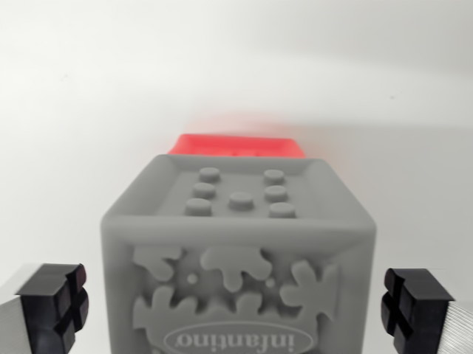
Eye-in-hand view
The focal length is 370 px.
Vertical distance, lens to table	6.9 inches.
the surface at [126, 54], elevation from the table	0.0 inches.
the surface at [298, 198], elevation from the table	3.4 inches.
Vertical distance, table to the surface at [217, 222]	4.1 inches.
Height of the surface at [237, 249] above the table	4.1 inches.
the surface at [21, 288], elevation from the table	3.7 inches.
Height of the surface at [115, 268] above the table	4.2 inches.
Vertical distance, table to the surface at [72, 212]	0.0 inches.
